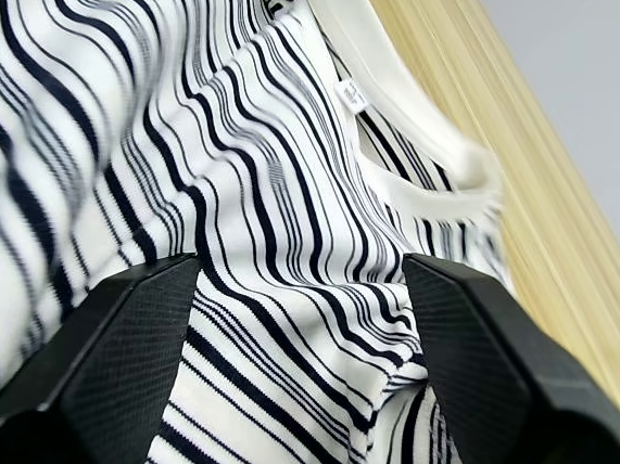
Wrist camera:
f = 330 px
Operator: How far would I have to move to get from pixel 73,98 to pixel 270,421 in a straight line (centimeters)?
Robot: roughly 11.1 cm
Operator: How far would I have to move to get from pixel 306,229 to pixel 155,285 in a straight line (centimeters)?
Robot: roughly 6.7 cm
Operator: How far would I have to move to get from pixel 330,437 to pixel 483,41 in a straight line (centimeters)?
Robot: roughly 45.5 cm
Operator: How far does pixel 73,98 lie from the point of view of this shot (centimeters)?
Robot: It's 9.1 cm away.
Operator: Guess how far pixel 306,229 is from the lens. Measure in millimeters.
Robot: Approximately 130 mm.
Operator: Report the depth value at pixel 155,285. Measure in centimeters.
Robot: Estimated at 7.3 cm.
